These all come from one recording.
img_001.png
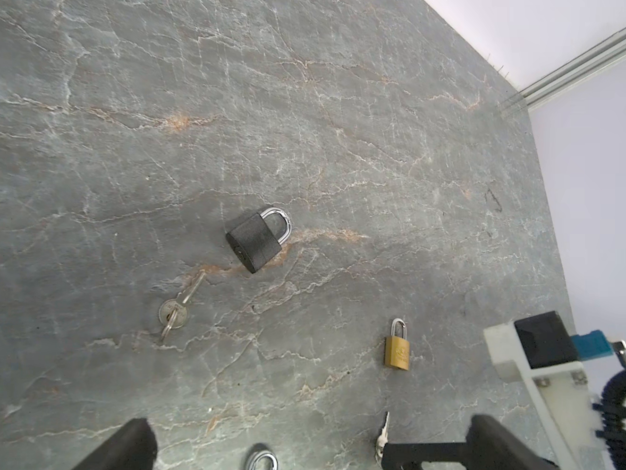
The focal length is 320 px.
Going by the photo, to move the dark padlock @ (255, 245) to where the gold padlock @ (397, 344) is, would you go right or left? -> Right.
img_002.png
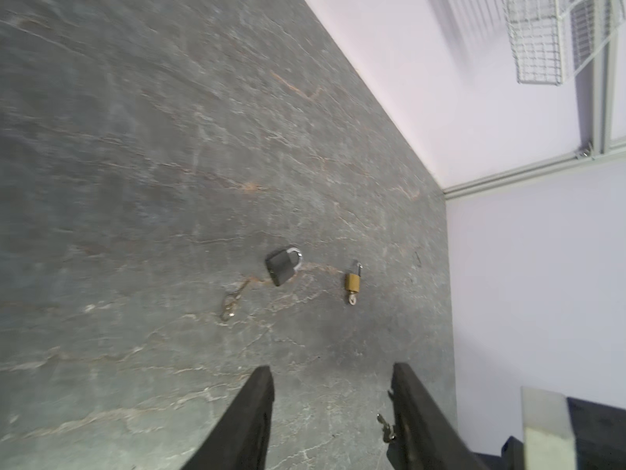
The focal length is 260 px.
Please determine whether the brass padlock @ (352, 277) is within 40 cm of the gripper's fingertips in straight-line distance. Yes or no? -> Yes.
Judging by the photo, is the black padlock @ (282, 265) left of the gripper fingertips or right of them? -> Left.
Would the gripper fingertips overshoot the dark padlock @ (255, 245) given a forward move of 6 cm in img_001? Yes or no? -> No.
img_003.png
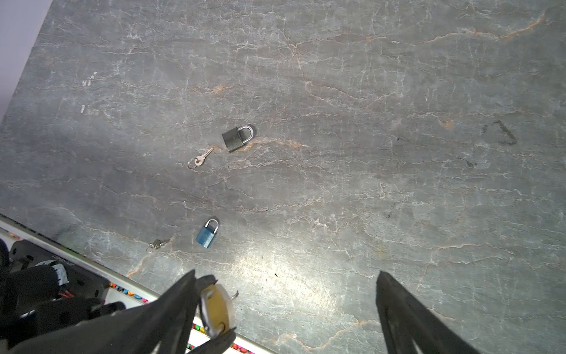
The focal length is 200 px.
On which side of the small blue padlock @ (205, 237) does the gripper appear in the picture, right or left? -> Right.
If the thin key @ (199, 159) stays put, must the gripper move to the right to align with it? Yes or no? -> No.
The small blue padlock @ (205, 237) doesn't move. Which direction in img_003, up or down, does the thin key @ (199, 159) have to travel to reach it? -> Down.
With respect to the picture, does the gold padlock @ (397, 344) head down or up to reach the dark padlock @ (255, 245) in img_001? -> Up.
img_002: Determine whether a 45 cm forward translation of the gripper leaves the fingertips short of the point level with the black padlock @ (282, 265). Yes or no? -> No.
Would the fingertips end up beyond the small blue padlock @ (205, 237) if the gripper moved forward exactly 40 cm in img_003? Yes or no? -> Yes.
